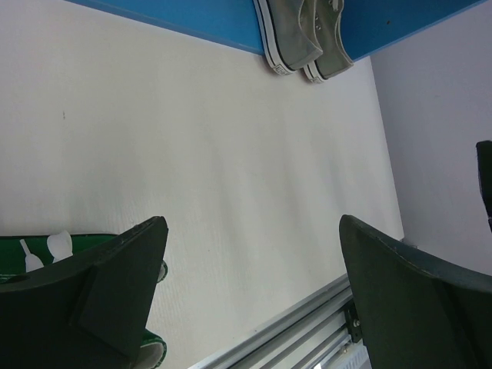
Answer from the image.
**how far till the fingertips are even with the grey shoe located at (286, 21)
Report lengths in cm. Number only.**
39.4

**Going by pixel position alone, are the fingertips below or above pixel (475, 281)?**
above

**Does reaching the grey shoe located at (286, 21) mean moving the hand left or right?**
right

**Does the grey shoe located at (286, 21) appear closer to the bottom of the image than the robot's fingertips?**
no

